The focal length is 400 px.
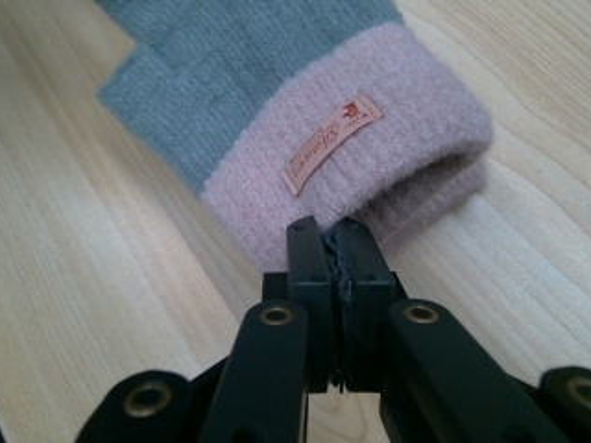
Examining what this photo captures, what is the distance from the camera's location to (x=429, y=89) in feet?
0.360

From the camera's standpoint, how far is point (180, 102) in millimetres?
155

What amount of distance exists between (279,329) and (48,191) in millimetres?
165

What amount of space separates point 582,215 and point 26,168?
0.799 feet

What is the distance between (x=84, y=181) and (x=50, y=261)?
0.038m

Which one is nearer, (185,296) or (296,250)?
(296,250)

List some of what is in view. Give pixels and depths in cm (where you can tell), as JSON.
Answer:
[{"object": "pink cuff", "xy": [362, 174], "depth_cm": 10.4}, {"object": "small tan label", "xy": [331, 144]}]

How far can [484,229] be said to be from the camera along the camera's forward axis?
0.160m

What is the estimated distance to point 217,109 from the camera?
152mm

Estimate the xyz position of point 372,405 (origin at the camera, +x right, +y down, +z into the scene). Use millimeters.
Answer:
(28, 68, 149)

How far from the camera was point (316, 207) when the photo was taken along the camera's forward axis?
4.41 inches

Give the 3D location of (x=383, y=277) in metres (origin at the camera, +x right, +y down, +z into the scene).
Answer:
(0.017, 0.011, 0.078)

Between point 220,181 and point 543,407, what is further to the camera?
point 220,181

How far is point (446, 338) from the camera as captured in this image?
0.064m

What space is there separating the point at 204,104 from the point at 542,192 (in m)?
0.138

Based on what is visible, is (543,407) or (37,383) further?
(37,383)

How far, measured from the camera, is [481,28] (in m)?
0.182

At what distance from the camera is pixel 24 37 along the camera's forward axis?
0.207 metres
